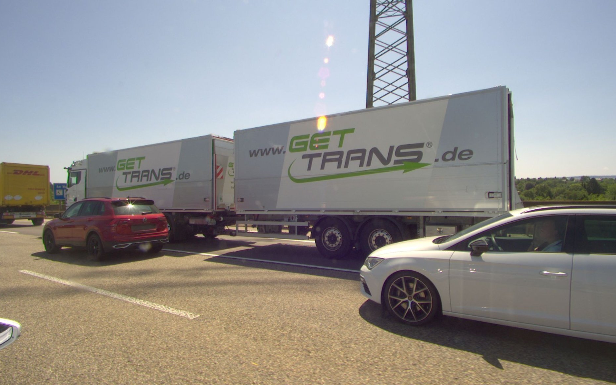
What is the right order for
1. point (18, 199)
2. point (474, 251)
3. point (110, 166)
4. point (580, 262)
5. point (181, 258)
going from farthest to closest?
point (18, 199) > point (110, 166) > point (181, 258) > point (474, 251) > point (580, 262)

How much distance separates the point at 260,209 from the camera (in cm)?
955

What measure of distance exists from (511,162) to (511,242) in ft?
7.64

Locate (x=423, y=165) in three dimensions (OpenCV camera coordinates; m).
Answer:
(2.56, -0.58, 7.17)

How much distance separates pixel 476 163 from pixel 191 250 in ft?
27.3

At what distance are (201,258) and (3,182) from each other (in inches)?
818

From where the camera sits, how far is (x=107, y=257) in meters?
8.32

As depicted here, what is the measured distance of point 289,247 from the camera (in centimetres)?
1070

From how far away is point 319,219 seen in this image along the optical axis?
9.09 meters

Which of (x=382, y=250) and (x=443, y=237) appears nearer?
(x=382, y=250)

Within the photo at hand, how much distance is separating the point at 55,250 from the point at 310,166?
8060 millimetres

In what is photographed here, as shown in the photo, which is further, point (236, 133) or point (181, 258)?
point (236, 133)

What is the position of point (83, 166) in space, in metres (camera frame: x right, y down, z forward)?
(-10.70, -1.20, 15.39)

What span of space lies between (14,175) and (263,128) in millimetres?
21386

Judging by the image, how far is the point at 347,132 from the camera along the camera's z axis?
815cm

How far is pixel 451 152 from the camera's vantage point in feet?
22.6

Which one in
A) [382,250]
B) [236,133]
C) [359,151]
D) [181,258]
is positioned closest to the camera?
[382,250]

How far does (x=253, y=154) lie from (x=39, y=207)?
21.3 m

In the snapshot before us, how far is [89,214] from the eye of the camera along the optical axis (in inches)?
342

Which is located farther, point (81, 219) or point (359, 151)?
point (81, 219)

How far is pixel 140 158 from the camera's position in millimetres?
12787

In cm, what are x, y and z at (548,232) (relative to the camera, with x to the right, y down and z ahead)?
(264, 42, 355)

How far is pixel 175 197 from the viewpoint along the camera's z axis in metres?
11.6
